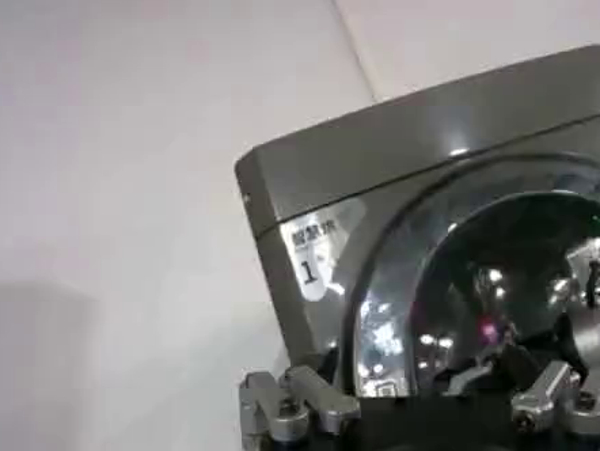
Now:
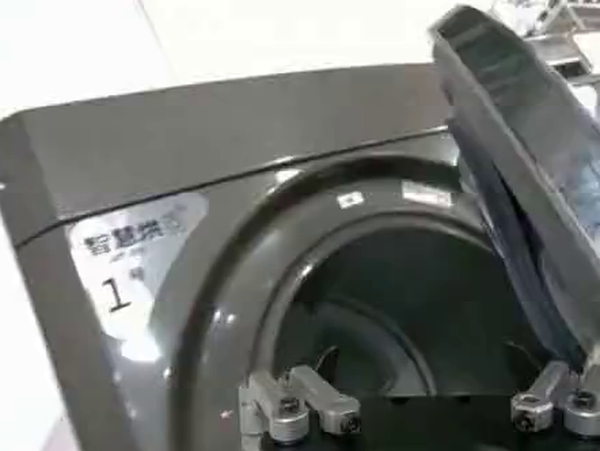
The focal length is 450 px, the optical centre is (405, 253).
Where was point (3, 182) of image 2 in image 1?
[248, 196]
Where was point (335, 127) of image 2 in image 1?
[468, 130]
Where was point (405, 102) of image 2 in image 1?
[536, 96]
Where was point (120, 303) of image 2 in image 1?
[311, 278]
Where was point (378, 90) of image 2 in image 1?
[510, 88]
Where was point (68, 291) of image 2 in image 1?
[283, 268]
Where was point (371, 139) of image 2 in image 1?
[499, 138]
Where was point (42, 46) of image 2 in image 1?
[269, 59]
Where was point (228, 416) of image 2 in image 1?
[378, 359]
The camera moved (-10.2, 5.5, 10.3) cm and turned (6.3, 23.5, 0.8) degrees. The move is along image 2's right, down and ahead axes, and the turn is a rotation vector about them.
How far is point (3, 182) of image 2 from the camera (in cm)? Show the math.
Match in image 1: (248, 196)
Lens distortion: small
Corrected for the turn = (248, 196) rotated by (-6.3, -23.5, -0.8) degrees = (-9, 242)
Parallax in y = 242 - 182 = 60 px
Pixels from centre = 242 - 253 = -11 px
Depth = (focal length * move down - pixels from centre * move ahead) / parallax = (450 * 5.5 - (-11) * 10.3) / 60 = (2475 - (-113.3)) / 60 = 2588.3 / 60 = 43.1 cm
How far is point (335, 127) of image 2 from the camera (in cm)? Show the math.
Match in image 1: (468, 130)
Lens distortion: small
Corrected for the turn = (468, 130) rotated by (-6.3, -23.5, -0.8) degrees = (279, 180)
Parallax in x = 279 - 335 = -56 px
Pixels from centre = 279 - 405 = -126 px
Depth = (focal length * move right - pixels from centre * move ahead) / parallax = (450 * (-10.2) - (-126) * 10.3) / (-56) = (-4590 - (-1297.8)) / (-56) = -3292.2 / (-56) = 58.8 cm
